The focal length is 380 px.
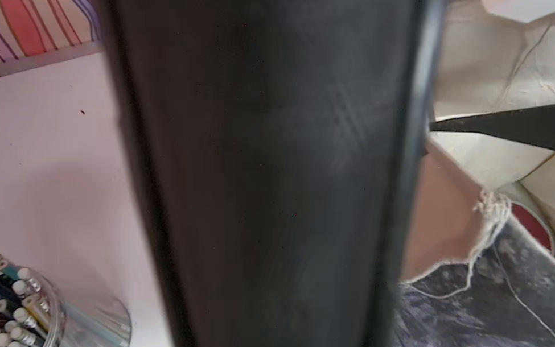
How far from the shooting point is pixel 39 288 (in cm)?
26.0

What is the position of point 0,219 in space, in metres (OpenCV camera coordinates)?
(-0.325, 0.052, 0.448)

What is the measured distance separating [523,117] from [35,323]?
0.317 m

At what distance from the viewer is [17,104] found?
0.513m

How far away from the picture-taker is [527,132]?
19.5cm

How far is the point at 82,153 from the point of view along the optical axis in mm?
484

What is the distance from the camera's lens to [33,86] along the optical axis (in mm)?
526

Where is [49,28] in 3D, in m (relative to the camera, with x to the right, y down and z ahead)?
(-0.313, -0.185, 0.540)

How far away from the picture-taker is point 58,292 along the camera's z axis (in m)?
0.285

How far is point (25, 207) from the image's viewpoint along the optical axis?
454mm

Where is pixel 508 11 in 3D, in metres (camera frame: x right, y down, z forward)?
(0.081, -0.053, 0.137)

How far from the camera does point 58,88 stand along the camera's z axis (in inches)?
20.61

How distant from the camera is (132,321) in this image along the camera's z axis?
40.2 centimetres
